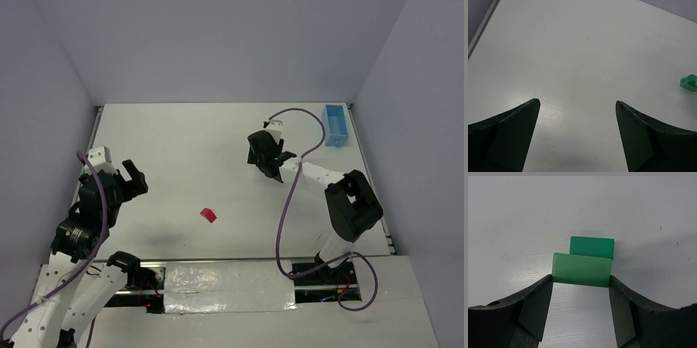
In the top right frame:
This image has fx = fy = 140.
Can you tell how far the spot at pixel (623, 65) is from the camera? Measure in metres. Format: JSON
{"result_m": 0.47}
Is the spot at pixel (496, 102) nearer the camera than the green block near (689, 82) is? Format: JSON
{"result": true}
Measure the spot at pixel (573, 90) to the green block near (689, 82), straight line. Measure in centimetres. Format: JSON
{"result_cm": 40}
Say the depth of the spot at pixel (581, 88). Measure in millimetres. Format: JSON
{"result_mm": 413}
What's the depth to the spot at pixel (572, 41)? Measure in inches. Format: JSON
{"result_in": 18}
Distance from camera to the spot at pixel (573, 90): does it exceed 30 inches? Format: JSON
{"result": false}
